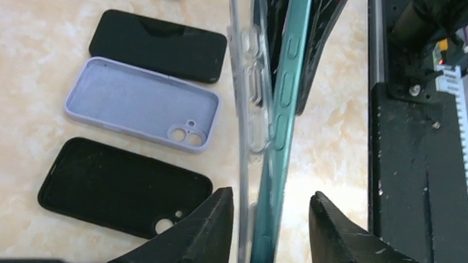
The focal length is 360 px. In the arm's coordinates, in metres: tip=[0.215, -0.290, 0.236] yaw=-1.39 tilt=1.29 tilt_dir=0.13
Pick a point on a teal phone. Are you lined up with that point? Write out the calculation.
Teal phone: at (265, 234)
Going straight down, the gripper lands at: (267, 200)
Offset right in the picture ~ -0.007 m
Offset up in the picture ~ -0.022 m
Picture right, in the arm's axes = (cos(yaw), sin(yaw)) = (cos(-1.39), sin(-1.39)) = (0.180, -0.984)
Picture up, in the arm's axes = (-sin(yaw), cos(yaw)) = (0.984, 0.180)
Move = offset right * picture right + offset up * picture up = -0.007 * (0.180, -0.984) + (-0.022) * (0.984, 0.180) = (-0.023, 0.003) m
Goal = tip + move = (0.215, -0.290) + (-0.023, 0.003) = (0.192, -0.287) m
Distance to move = sqrt((-0.023)**2 + 0.003**2) = 0.023 m
Lined up (within 0.02 m)? 0.023 >= 0.02, so no
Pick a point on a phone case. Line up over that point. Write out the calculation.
Phone case: at (143, 104)
Going straight down, the gripper lands at: (267, 200)
Offset right in the picture ~ -0.101 m
Offset up in the picture ~ 0.162 m
Picture right, in the arm's axes = (cos(yaw), sin(yaw)) = (cos(-1.39), sin(-1.39)) = (0.180, -0.984)
Picture up, in the arm's axes = (-sin(yaw), cos(yaw)) = (0.984, 0.180)
Move = offset right * picture right + offset up * picture up = -0.101 * (0.180, -0.984) + 0.162 * (0.984, 0.180) = (0.141, 0.129) m
Goal = tip + move = (0.215, -0.290) + (0.141, 0.129) = (0.356, -0.161) m
Distance to move = sqrt(0.141**2 + 0.129**2) = 0.191 m
Lined up before moving (within 0.02 m)? 0.191 >= 0.02, so no
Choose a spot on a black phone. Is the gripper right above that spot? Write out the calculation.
Black phone: at (177, 50)
Going straight down, the gripper lands at: (267, 200)
Offset right in the picture ~ -0.072 m
Offset up in the picture ~ 0.236 m
Picture right, in the arm's axes = (cos(yaw), sin(yaw)) = (cos(-1.39), sin(-1.39)) = (0.180, -0.984)
Picture up, in the arm's axes = (-sin(yaw), cos(yaw)) = (0.984, 0.180)
Move = offset right * picture right + offset up * picture up = -0.072 * (0.180, -0.984) + 0.236 * (0.984, 0.180) = (0.219, 0.113) m
Goal = tip + move = (0.215, -0.290) + (0.219, 0.113) = (0.434, -0.177) m
Distance to move = sqrt(0.219**2 + 0.113**2) = 0.246 m
Lined up (within 0.02 m)? 0.246 >= 0.02, so no
